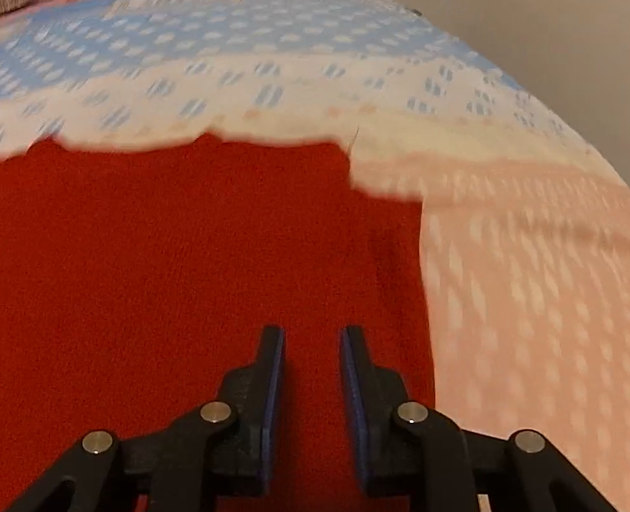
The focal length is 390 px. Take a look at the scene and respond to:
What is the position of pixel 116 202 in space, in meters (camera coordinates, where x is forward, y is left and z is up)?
(0.225, 0.127, 0.033)

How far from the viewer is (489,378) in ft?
0.534

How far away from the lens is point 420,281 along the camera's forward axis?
0.632 feet

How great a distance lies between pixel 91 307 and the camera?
0.556ft

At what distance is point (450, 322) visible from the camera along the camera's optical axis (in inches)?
7.26

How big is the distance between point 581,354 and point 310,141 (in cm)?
22.9

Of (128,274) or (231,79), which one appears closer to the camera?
(128,274)

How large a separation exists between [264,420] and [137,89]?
1.194ft

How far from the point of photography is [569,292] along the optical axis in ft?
0.660

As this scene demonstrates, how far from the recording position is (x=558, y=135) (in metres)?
0.399

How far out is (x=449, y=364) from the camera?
16.7 cm

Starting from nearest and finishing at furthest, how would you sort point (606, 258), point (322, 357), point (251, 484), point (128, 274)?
point (251, 484) < point (322, 357) < point (128, 274) < point (606, 258)

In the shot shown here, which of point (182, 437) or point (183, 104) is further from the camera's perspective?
point (183, 104)

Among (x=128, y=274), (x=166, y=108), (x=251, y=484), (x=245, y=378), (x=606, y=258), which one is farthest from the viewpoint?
(x=166, y=108)

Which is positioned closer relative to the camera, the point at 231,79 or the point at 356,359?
the point at 356,359

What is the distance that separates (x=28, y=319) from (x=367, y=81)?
360 mm

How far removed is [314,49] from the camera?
44.3cm

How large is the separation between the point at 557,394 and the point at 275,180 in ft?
0.672

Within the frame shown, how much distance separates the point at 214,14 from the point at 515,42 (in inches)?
52.77

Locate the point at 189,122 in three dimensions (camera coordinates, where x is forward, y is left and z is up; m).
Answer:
(0.298, 0.104, 0.110)

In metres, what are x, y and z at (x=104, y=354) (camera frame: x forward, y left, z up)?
(0.154, 0.094, -0.045)

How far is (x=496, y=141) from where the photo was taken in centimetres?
31.9

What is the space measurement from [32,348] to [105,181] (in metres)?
0.133
